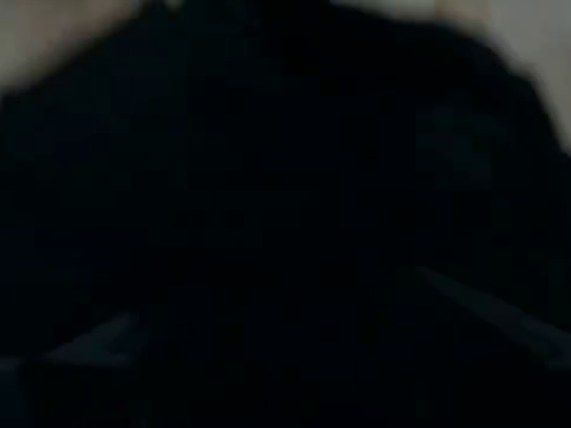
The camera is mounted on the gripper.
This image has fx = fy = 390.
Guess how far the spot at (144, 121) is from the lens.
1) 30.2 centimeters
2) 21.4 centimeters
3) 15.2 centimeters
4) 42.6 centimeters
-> 2
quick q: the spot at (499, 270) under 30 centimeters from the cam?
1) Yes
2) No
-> 1
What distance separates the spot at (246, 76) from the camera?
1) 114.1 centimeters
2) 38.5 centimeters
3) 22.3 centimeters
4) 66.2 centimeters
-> 3
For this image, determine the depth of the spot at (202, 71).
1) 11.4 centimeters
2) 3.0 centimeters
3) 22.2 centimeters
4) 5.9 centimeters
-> 3
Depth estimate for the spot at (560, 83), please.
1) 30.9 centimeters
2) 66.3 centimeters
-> 1
